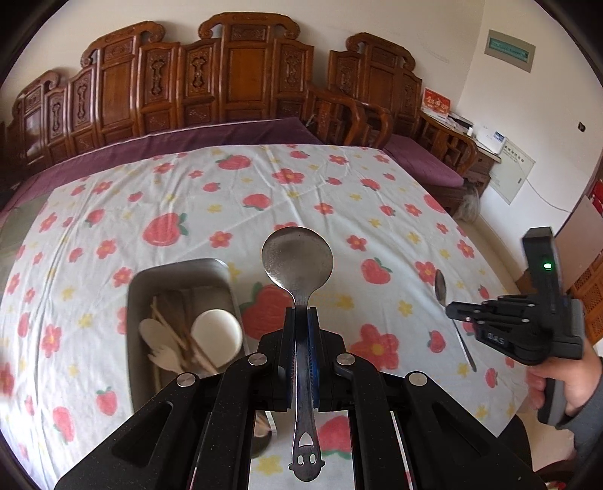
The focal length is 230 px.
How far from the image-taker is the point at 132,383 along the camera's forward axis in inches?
5.72

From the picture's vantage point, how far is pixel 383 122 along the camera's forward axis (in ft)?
2.368

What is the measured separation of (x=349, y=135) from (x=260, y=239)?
23.96 inches

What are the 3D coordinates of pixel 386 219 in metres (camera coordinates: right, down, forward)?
(0.170, -0.073, 0.436)

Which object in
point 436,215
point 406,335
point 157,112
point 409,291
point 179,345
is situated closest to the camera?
point 179,345

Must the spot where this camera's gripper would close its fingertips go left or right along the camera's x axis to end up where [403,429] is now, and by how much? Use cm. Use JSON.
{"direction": "right", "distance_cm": 3.3}

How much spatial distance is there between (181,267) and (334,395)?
0.755ft

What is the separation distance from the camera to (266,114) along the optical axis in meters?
1.045

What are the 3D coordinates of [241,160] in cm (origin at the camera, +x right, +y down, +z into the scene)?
(-14.3, -23.0, 50.8)

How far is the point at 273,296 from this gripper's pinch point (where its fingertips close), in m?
0.164

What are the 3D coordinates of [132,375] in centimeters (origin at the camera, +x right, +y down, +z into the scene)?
(-15.6, 11.0, 15.1)

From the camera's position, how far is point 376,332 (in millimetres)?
276

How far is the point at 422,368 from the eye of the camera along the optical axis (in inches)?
9.71

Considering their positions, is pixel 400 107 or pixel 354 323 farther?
pixel 400 107

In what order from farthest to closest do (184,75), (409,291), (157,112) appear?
(157,112)
(184,75)
(409,291)

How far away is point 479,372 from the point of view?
242 mm

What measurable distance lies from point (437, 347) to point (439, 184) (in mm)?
947

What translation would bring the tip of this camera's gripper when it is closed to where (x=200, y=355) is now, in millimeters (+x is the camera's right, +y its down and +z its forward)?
(-103, 67, 77)

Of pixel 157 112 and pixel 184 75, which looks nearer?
pixel 184 75

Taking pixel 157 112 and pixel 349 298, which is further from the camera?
pixel 157 112

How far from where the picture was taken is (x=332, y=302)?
0.976ft

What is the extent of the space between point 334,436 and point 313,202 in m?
0.382

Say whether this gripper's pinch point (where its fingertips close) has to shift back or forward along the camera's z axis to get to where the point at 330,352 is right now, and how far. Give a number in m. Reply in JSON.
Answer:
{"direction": "back", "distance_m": 0.044}

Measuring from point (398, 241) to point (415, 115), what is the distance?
1.402 m

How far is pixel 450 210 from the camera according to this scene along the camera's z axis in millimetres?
1148

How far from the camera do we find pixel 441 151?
1136 millimetres

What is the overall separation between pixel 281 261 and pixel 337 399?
92 millimetres
